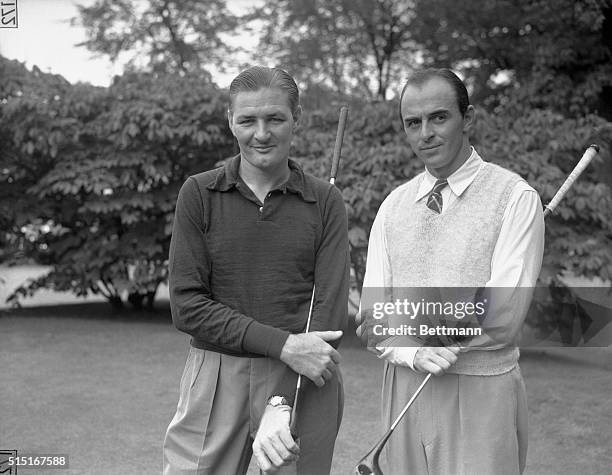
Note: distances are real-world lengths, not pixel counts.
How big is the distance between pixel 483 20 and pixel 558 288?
681 cm

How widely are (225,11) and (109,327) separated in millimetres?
10558

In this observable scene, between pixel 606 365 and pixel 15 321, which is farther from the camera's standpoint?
pixel 15 321

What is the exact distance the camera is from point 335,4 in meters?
15.2

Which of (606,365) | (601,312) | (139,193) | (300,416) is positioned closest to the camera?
(300,416)

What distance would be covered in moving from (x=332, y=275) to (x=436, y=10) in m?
12.6

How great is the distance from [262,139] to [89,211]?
23.3ft

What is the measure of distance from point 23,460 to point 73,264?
16.5 feet

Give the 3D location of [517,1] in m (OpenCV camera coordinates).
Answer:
(3.28, -3.66, 11.95)

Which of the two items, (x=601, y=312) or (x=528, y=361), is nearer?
(x=601, y=312)

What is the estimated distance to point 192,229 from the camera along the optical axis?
6.98ft

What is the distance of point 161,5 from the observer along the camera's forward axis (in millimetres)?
16859

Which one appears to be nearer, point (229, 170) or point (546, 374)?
point (229, 170)

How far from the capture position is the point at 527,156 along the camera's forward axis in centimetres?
731

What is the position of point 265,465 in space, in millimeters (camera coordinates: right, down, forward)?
(-102, 576, 1946)

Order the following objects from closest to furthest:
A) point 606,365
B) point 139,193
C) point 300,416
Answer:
1. point 300,416
2. point 606,365
3. point 139,193

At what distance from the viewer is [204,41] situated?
689 inches

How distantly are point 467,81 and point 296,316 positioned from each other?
12.5 meters

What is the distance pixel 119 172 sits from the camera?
8.62 m

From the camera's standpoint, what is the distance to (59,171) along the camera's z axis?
27.8 feet

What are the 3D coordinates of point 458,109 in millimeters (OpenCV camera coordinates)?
(443, -372, 2238)

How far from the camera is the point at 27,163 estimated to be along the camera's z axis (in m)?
8.81

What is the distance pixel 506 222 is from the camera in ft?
6.95
